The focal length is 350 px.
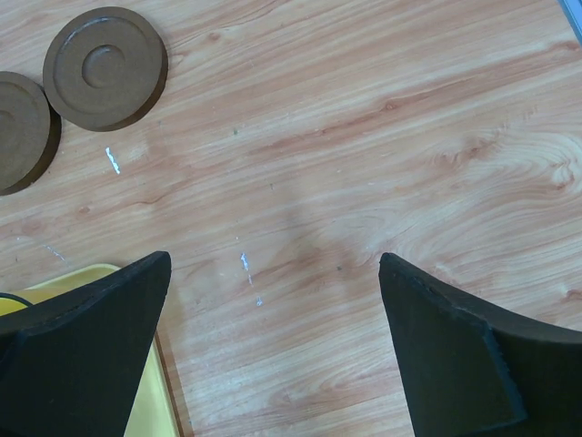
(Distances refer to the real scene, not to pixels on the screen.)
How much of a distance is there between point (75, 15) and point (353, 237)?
1.050 ft

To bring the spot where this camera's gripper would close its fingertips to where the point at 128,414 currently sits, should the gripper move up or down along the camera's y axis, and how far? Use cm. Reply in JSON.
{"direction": "down", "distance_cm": 4.5}

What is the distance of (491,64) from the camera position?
269mm

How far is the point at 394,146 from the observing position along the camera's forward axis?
26.9 cm

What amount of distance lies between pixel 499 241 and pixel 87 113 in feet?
1.117

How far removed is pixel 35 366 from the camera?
0.234ft

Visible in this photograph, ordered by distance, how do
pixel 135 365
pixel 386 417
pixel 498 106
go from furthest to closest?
1. pixel 498 106
2. pixel 386 417
3. pixel 135 365

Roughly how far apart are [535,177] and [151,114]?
0.996 ft

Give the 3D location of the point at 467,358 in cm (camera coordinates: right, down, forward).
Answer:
(4.0, 3.2, 7.8)

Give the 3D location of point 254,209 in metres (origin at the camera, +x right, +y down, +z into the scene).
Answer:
(-0.027, -0.005, 0.275)

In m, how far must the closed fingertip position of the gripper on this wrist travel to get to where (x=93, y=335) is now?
0.074

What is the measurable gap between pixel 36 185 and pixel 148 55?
147mm

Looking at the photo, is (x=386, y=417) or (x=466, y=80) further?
(x=466, y=80)

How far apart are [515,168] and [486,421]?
234 millimetres

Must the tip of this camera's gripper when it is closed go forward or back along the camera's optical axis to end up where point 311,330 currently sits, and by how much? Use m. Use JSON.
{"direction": "forward", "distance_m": 0.108}

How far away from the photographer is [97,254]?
286 mm

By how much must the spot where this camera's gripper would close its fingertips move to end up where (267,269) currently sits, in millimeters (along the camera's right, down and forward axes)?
(-9, 21, 118)

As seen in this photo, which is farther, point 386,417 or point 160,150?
point 160,150

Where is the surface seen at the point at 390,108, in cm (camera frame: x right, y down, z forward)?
(7.9, -8.3, 27.4)

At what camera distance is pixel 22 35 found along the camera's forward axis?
325mm

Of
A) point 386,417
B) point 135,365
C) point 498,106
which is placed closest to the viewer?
point 135,365

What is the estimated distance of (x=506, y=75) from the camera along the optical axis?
0.266 metres

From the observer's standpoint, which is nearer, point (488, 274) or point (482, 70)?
point (488, 274)

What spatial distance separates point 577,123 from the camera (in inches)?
10.05

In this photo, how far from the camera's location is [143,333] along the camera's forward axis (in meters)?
0.124

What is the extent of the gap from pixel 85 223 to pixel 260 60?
0.651 ft

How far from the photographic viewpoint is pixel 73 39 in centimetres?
30.7
